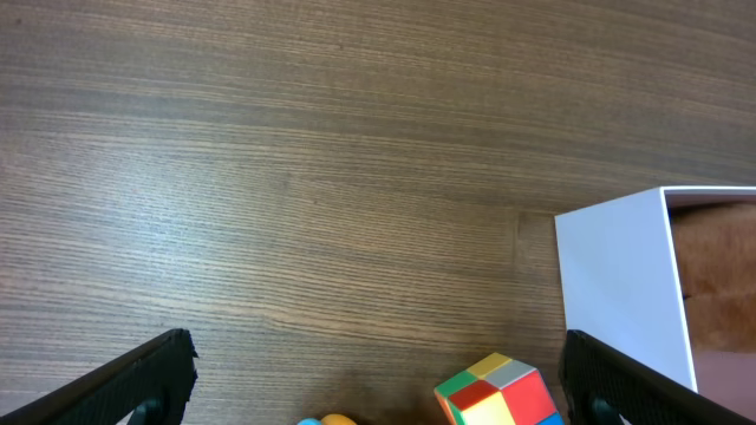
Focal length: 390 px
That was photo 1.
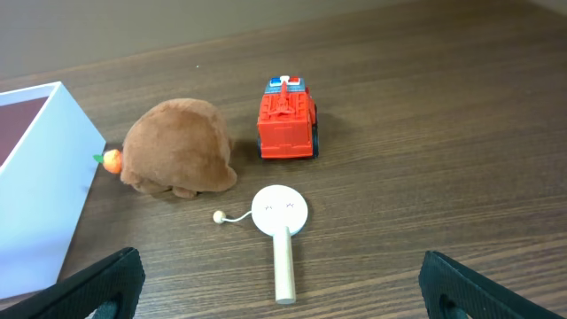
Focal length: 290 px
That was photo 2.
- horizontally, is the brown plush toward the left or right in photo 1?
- right
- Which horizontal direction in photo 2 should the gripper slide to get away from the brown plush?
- right
